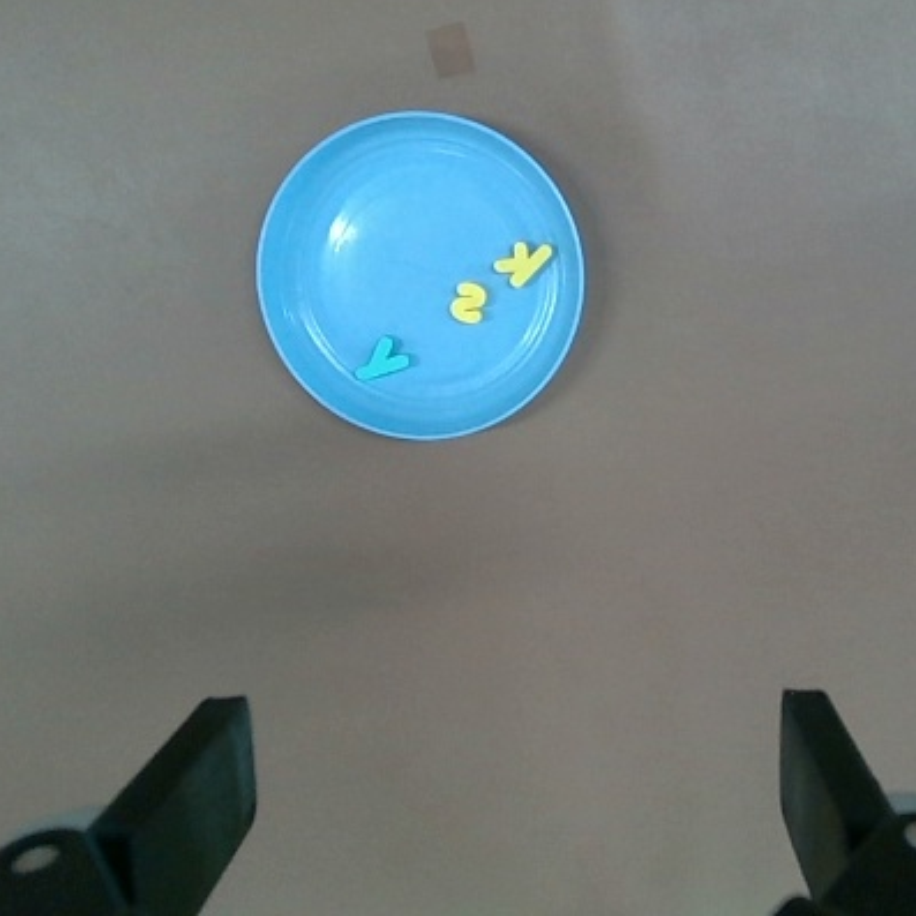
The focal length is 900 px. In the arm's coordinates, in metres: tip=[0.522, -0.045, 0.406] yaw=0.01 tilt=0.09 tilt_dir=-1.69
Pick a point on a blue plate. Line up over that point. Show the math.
Blue plate: pixel (418, 252)
Where the gripper would land: (568, 354)
Gap right in the picture ~ -0.091 m
Gap up in the picture ~ 0.066 m
Picture right, in the arm's axes = (cos(yaw), sin(yaw)) = (cos(0.01), sin(0.01)) = (1.000, 0.010)
Picture up, in the arm's axes = (-sin(yaw), cos(yaw)) = (-0.010, 1.000)
Move = gap right * picture right + gap up * picture up = -0.091 * (1.000, 0.010) + 0.066 * (-0.010, 1.000) = (-0.092, 0.065) m
Goal = tip + move = (0.522, -0.045) + (-0.092, 0.065) = (0.430, 0.020) m
Length of the move = sqrt((-0.092)**2 + 0.065**2) = 0.113 m
Lined up to begin with (within 0.02 m)? 0.113 >= 0.02, so no
